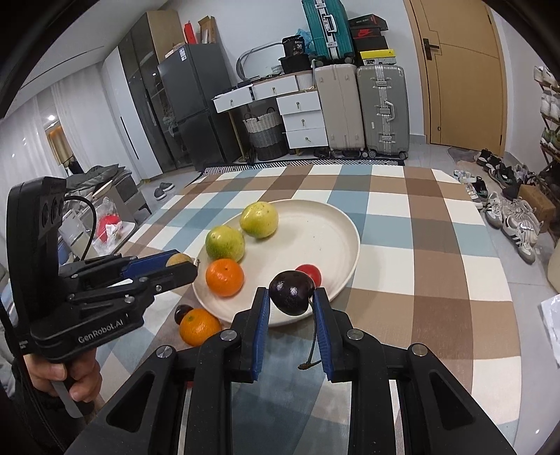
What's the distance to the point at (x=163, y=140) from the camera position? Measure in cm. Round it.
That's 213 cm.
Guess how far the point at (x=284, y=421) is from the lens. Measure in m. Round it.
That's 0.12 m.
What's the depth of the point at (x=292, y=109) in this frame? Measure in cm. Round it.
144 cm, roughly.
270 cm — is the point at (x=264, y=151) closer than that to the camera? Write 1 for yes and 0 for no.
1
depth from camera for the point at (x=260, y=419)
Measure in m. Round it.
Around 0.13 m.
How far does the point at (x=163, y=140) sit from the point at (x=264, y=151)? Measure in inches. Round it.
Approximately 58 in.
